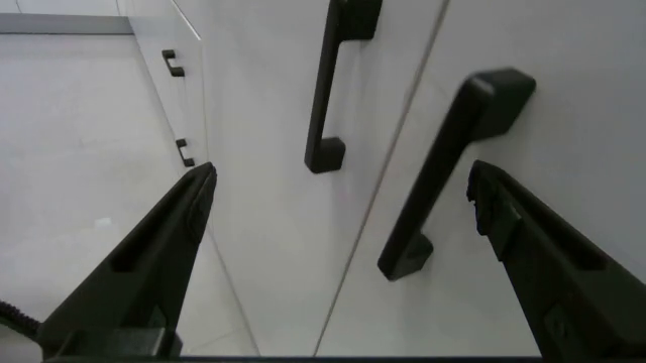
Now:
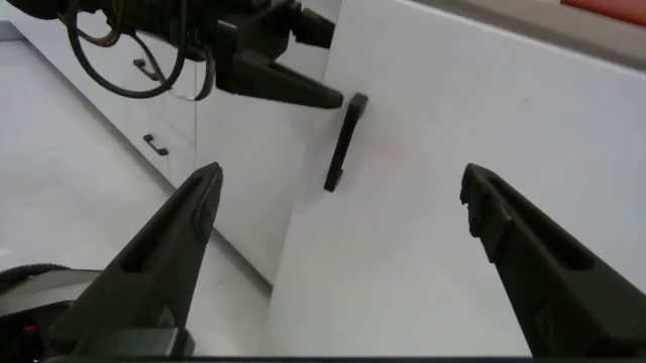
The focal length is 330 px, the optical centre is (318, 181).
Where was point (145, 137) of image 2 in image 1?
[178, 142]
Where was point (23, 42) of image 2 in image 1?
[131, 37]
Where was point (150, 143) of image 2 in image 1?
[180, 150]
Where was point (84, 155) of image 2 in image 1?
[135, 149]
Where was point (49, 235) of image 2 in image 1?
[66, 233]
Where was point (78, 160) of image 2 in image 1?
[128, 154]
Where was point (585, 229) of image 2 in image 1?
out of view
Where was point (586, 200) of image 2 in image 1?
out of view
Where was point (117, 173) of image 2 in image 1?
[158, 174]
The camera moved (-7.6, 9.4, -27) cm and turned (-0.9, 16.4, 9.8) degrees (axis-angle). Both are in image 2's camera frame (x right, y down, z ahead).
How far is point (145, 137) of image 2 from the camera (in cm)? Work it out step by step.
Match in image 1: (178, 142)
Lens distortion: small
Corrected for the turn = (178, 142) rotated by (0.9, -16.4, -9.8) degrees = (41, 167)
Parallax in x = 41 - 145 = -104 px
Pixels from centre = 41 - 318 = -277 px
Depth = (focal length * move right - pixels from centre * move ahead) / parallax = (330 * (-7.6) - (-277) * (-27)) / (-104) = (-2508 - 7479) / (-104) = -9987 / (-104) = 96.0 cm
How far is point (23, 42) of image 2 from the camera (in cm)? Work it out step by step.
Match in image 1: (131, 37)
Lens distortion: small
Corrected for the turn = (131, 37) rotated by (0.9, -16.4, -9.8) degrees = (-57, 44)
Parallax in x = -57 - 23 = -80 px
Pixels from centre = -57 - 318 = -375 px
Depth = (focal length * move right - pixels from centre * move ahead) / parallax = (330 * (-7.6) - (-375) * (-27)) / (-80) = (-2508 - 10125) / (-80) = -12633 / (-80) = 157.9 cm
